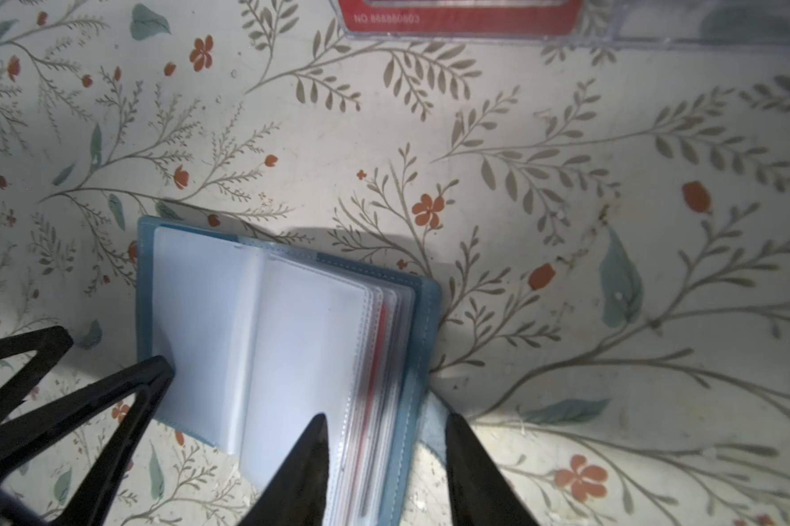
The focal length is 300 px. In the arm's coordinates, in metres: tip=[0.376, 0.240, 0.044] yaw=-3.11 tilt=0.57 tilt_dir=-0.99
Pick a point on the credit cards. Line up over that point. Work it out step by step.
Credit cards: at (380, 352)
Going straight down, the gripper lands at: (408, 394)
Gap right in the image: about -0.008 m
Gap up in the image: about 0.018 m
Image right, in the arm's axes = (cos(yaw), sin(yaw)) = (cos(-3.11), sin(-3.11)) = (-1.000, -0.032)
Image up, in the arm's axes = (-sin(yaw), cos(yaw)) = (0.032, -1.000)
Move = gap right * image right + gap up * image up = -0.008 * (-1.000, -0.032) + 0.018 * (0.032, -1.000) = (0.009, -0.018) m
Target = tip + move = (0.376, 0.240) + (0.009, -0.018) = (0.385, 0.222) m
Distance to move = sqrt(0.009^2 + (-0.018)^2) = 0.02012 m
Lined up already (within 0.02 m)? 0.02012 >= 0.02, so no
